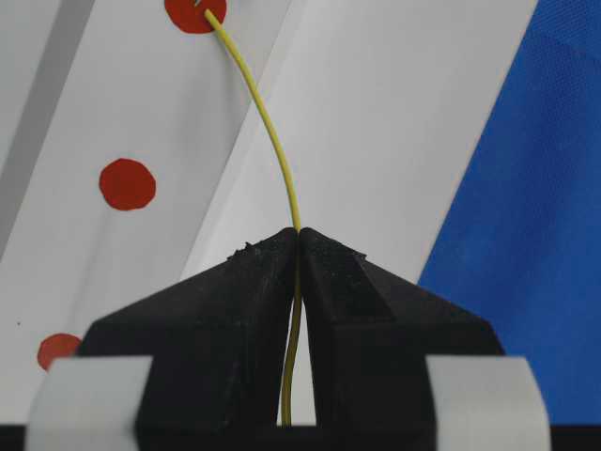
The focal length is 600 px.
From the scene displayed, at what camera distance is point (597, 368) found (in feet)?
0.836

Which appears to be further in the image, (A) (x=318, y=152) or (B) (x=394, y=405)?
(A) (x=318, y=152)

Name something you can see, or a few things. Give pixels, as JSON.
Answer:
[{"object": "solder", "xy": [271, 132]}]

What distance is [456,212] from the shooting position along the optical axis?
0.234 meters

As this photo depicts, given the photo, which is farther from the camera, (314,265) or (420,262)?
(420,262)

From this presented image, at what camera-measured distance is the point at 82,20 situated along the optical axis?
180 millimetres

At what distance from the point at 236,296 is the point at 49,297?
12.2 cm

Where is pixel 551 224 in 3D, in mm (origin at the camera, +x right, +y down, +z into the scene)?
(106, 1, 240)

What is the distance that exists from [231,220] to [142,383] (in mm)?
146

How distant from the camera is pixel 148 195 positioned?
0.189 meters

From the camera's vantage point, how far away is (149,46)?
0.595 feet

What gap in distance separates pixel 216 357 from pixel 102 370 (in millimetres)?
13

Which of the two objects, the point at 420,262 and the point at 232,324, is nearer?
the point at 232,324

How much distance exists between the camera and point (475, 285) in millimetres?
241

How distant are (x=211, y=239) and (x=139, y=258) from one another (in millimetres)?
29

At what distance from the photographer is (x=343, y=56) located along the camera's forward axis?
204 mm

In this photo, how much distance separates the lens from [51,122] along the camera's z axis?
18.1 cm

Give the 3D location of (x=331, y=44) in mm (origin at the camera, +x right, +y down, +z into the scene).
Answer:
(14, -60, 203)
